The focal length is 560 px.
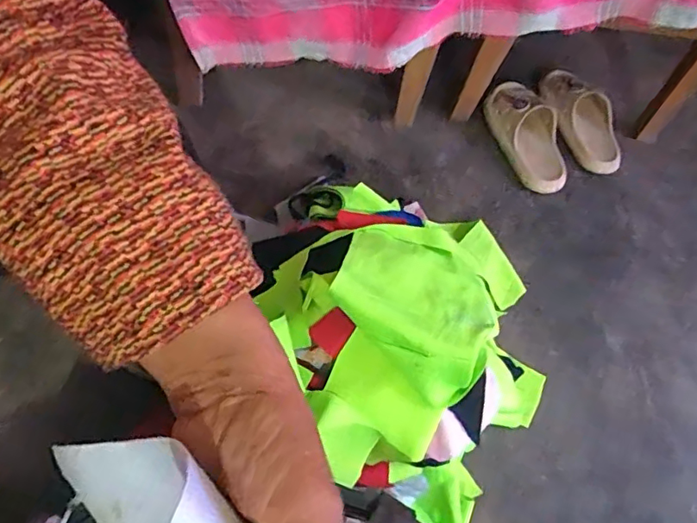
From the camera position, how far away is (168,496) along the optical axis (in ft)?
0.727

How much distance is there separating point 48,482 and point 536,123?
852 millimetres

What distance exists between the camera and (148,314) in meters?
0.224

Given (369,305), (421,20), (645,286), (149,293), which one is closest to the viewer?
(149,293)

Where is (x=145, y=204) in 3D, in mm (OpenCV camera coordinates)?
(-83, -23, 229)

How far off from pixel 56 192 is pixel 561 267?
755mm

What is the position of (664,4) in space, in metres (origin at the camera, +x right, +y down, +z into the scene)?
(0.352, -0.286, 0.625)

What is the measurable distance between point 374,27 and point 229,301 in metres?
0.573

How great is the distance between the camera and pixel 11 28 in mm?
233

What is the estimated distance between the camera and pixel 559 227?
0.883 m

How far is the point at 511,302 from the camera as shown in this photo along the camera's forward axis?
2.628 ft

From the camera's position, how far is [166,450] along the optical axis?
23.0 cm

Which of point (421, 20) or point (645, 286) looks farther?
point (645, 286)

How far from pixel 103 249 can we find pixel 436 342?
36.7 cm

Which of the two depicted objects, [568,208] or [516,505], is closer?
[516,505]

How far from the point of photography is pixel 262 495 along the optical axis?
18.9cm

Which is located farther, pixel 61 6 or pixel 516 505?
pixel 516 505

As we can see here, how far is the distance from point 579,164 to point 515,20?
37.4 centimetres

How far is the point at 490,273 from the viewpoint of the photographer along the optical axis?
805mm

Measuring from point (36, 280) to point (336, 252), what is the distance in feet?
1.281

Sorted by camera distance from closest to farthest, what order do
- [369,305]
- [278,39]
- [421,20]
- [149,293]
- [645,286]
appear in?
[149,293] < [369,305] < [421,20] < [278,39] < [645,286]

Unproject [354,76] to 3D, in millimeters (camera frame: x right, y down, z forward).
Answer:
(10, -314, 952)

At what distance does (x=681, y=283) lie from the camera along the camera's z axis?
0.860m
